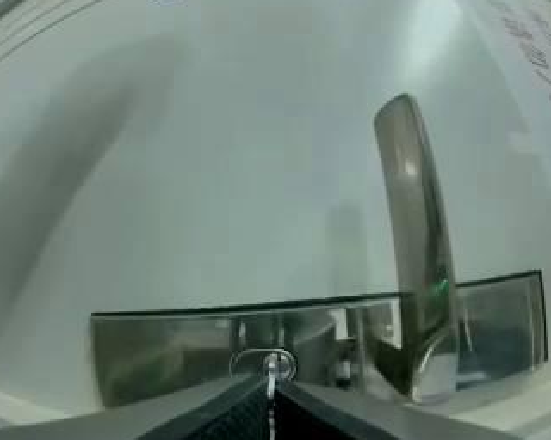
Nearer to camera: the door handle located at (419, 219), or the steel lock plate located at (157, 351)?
The door handle is closest.
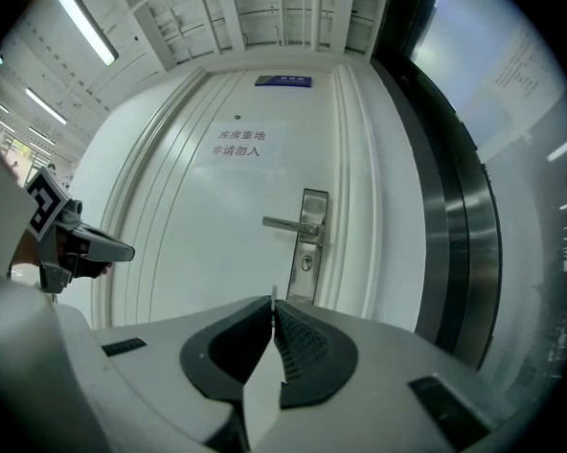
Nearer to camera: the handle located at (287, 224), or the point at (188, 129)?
The handle located at (287, 224) is closest.
